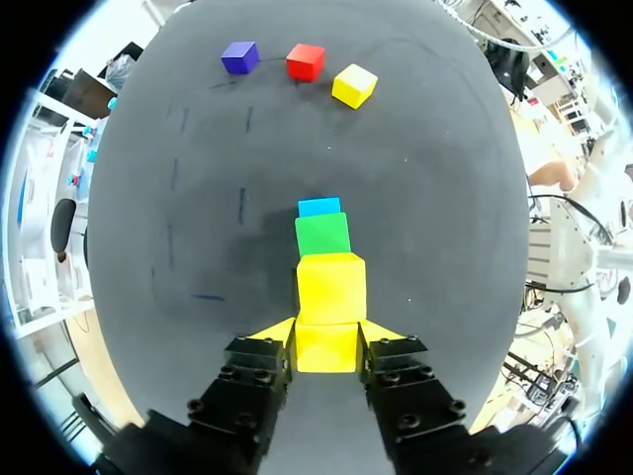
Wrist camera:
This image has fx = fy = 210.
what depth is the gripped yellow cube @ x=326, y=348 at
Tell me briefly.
The range from the camera to the gripped yellow cube @ x=326, y=348 is 9.2 centimetres.
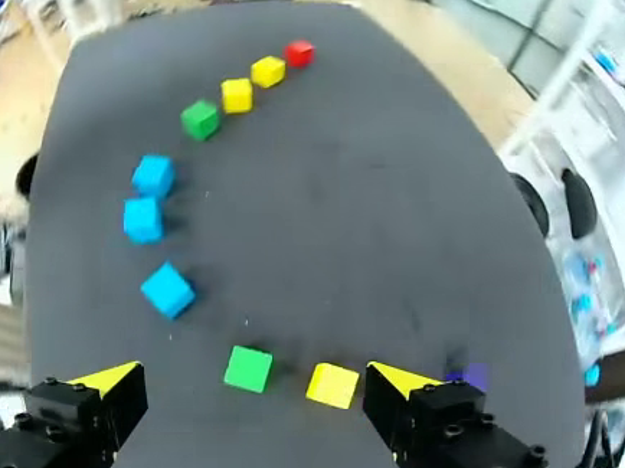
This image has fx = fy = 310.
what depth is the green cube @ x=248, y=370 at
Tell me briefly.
The range from the camera to the green cube @ x=248, y=370 is 20.3 centimetres.
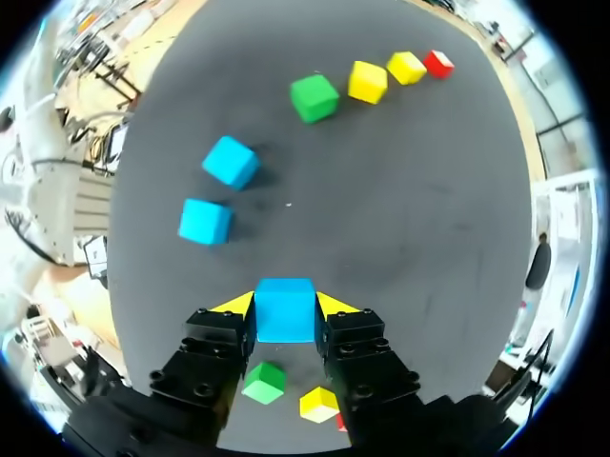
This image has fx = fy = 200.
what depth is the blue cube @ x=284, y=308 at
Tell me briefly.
The range from the camera to the blue cube @ x=284, y=308 is 9.5 centimetres.
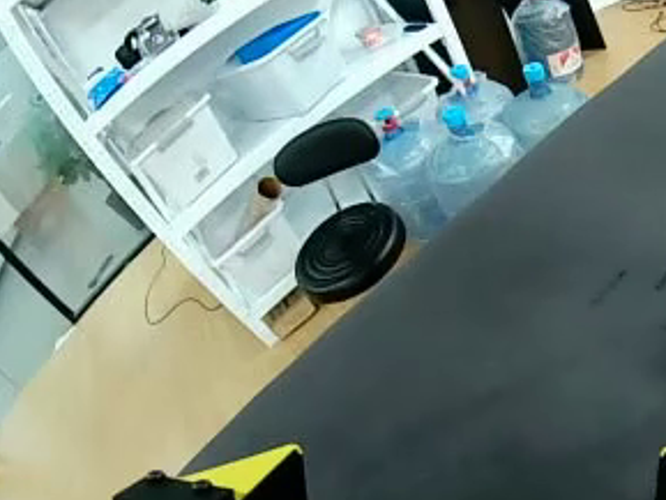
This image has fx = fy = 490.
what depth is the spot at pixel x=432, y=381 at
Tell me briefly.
The range from the camera to the spot at pixel x=432, y=381 is 35.4 centimetres.
